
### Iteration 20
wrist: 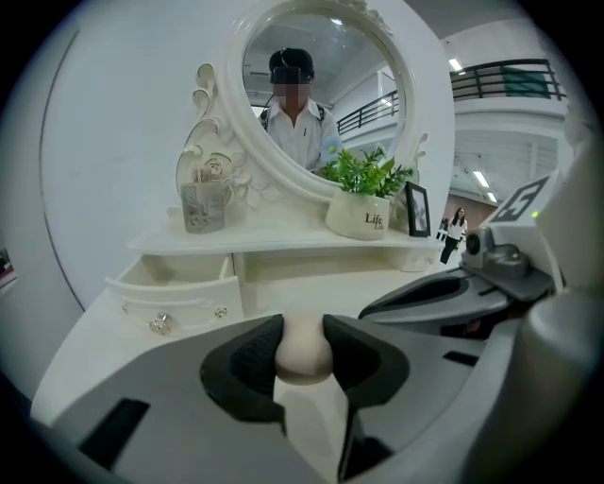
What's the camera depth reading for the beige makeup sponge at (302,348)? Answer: 7.6 centimetres.
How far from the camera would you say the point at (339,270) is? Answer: 32.4 centimetres.
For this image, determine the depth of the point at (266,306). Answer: 20.4 centimetres.
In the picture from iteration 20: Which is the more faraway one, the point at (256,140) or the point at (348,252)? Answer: The point at (348,252).

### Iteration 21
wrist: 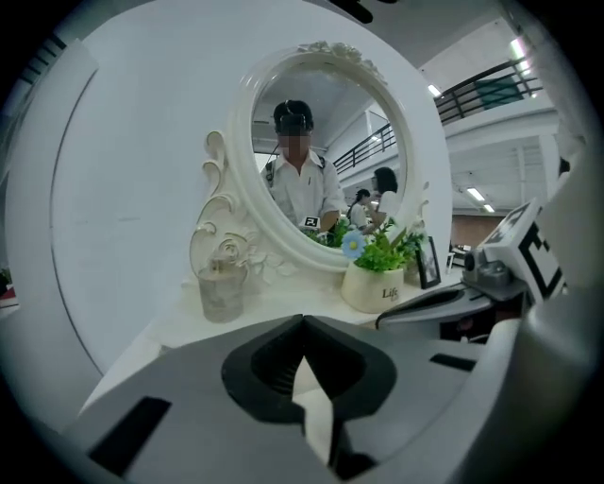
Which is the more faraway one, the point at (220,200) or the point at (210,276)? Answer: The point at (220,200).
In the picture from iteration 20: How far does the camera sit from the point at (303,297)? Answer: 23.2 centimetres.
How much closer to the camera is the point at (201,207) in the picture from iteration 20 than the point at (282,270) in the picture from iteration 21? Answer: 11.3 centimetres.
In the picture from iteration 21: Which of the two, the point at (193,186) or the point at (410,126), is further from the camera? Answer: The point at (410,126).
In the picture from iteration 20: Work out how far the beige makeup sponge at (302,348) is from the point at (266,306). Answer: 14.3 centimetres.
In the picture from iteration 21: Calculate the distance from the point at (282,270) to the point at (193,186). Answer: 25.1 centimetres.
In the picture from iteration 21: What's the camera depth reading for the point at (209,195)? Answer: 23.7 centimetres.
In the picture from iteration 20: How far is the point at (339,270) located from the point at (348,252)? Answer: 9.6 centimetres.
